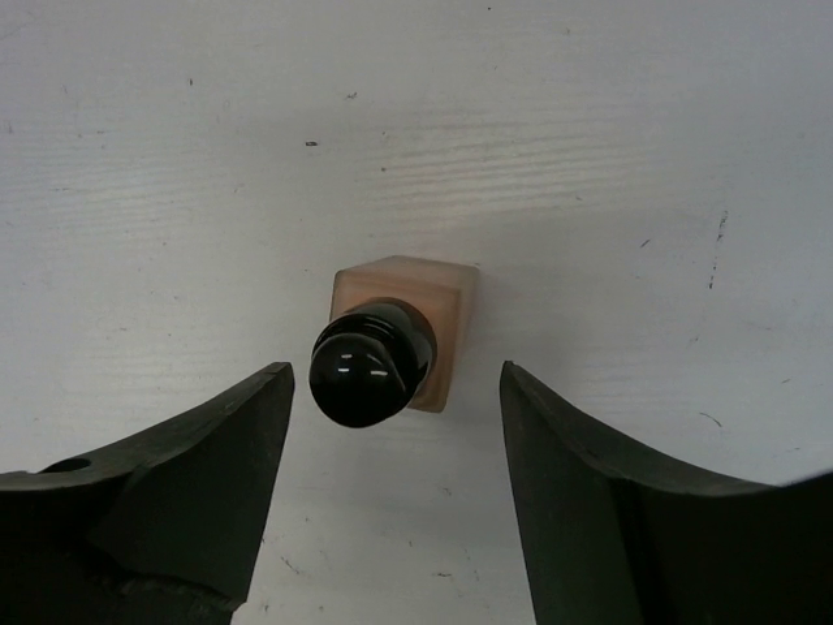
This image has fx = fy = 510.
In reality, the black cap at <371, 354> is 2.6 cm wide.
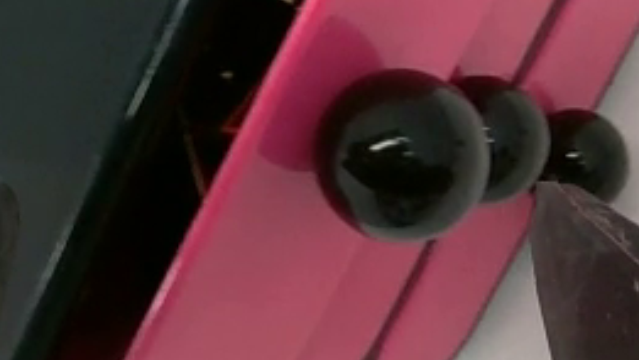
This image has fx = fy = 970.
In reality, the black knob at <405, 148> is 3.0 cm wide.
